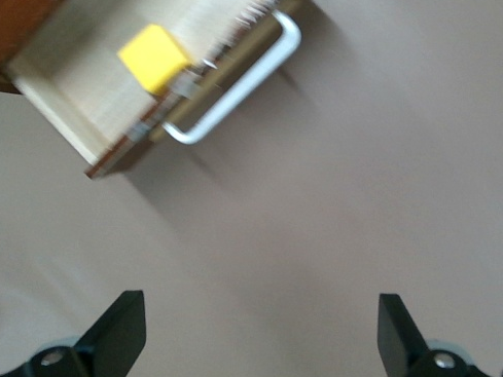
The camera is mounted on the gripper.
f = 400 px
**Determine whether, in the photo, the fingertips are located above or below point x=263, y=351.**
Above.

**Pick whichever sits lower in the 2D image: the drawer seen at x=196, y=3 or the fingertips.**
The fingertips.

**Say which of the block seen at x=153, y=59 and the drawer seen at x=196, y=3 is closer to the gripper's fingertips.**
The block.

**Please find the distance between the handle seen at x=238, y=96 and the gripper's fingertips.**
Approx. 26.1 cm.

